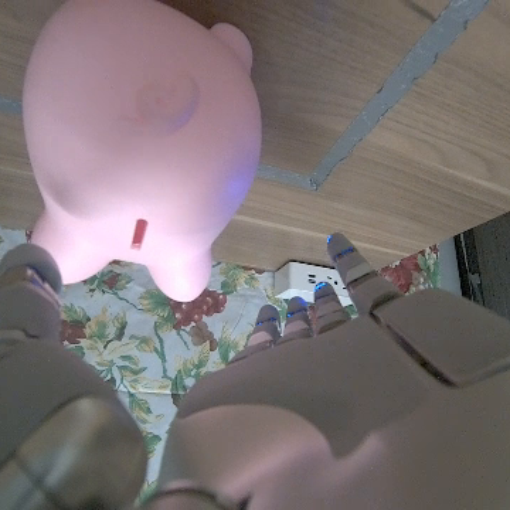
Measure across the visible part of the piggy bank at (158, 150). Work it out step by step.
Physical span ≈ 10.2 cm
Endpoints: (29, 150), (259, 150)
Span in pixels = 259 - 29 = 230 px
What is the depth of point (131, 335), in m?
0.459
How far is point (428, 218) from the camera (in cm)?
36.6
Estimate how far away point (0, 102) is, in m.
0.237
